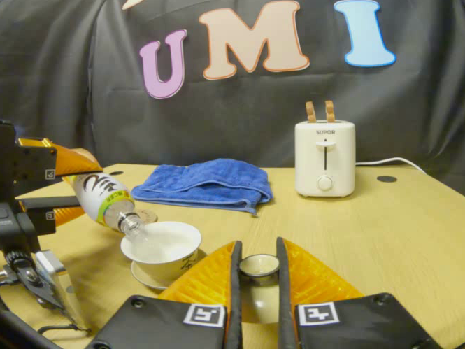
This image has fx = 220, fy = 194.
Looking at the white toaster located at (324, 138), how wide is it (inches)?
Probably around 4.8 inches.
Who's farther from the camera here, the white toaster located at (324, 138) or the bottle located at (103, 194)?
It's the white toaster.
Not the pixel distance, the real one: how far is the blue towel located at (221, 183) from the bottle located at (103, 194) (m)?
They're about 0.281 metres apart.
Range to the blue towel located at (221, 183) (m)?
It's roughly 0.458 metres from the lens.
